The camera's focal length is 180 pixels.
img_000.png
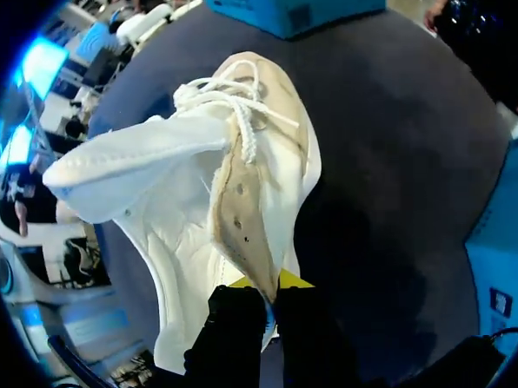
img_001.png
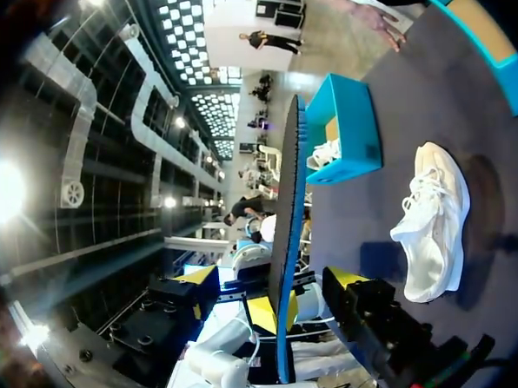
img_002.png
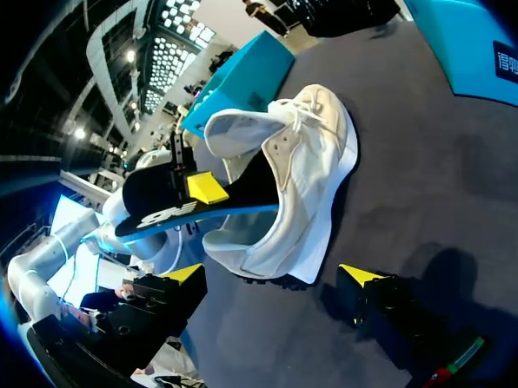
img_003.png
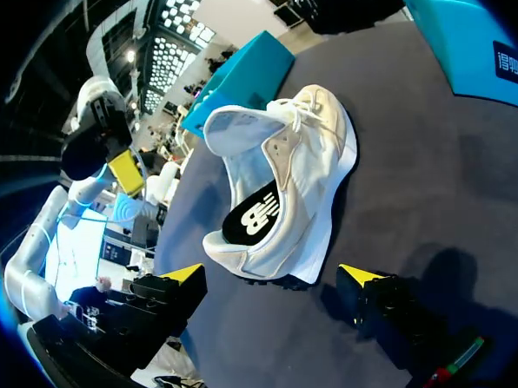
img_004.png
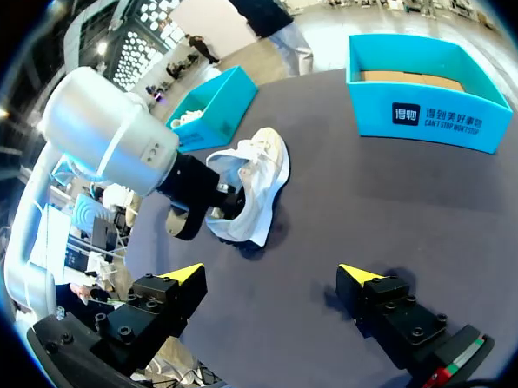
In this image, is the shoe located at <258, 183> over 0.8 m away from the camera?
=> Nope.
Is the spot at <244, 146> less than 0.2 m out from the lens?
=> Nope.
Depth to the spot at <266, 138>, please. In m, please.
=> Around 0.406 m.
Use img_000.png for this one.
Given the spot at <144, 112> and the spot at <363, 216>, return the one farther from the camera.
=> The spot at <144, 112>.
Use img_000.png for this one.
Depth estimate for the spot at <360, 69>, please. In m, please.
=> Around 0.184 m.
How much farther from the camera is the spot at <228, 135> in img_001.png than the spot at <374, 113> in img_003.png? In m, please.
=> 7.319 m.
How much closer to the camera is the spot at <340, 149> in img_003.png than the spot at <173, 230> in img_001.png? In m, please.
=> 7.000 m.
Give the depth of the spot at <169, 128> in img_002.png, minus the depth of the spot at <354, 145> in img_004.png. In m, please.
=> 5.695 m.
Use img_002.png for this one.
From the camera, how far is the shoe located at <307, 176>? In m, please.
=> Around 0.167 m.
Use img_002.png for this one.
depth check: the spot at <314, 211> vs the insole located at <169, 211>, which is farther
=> The spot at <314, 211>.
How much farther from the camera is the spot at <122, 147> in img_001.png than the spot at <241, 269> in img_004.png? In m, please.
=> 3.806 m.
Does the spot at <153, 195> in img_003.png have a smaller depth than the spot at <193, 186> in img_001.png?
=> Yep.
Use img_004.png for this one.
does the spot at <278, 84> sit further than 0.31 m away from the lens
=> Yep.
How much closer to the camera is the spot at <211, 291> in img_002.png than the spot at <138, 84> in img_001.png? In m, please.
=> 3.685 m.
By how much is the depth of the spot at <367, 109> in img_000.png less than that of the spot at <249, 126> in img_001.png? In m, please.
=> 6.930 m.
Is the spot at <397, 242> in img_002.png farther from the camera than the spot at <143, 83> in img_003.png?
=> Nope.
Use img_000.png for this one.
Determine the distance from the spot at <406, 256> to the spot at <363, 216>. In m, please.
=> Around 0.075 m.
